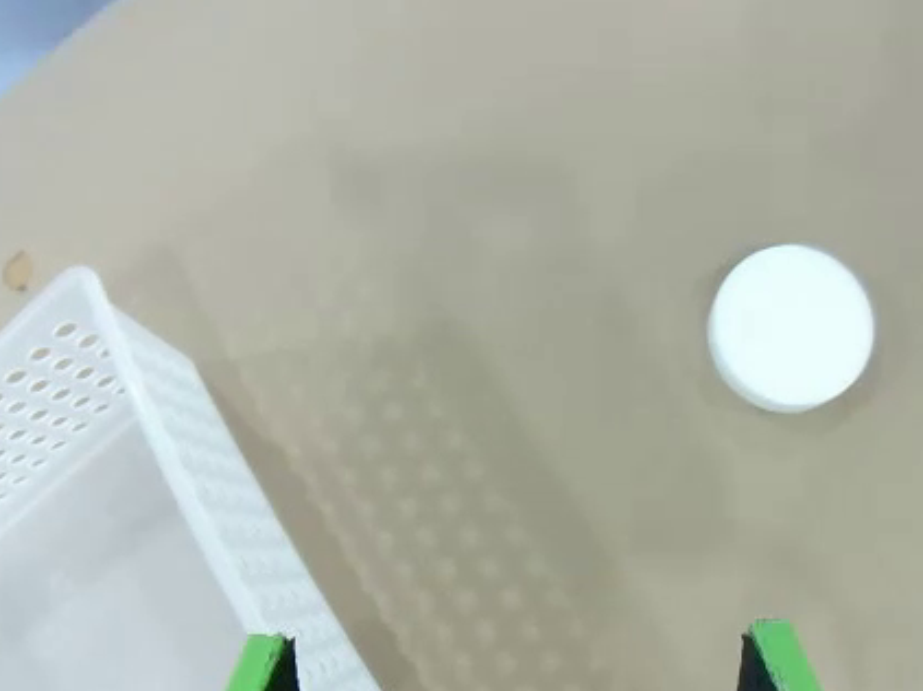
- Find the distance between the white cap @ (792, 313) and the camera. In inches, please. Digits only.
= 9.5
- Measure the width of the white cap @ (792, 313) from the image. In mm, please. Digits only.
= 52
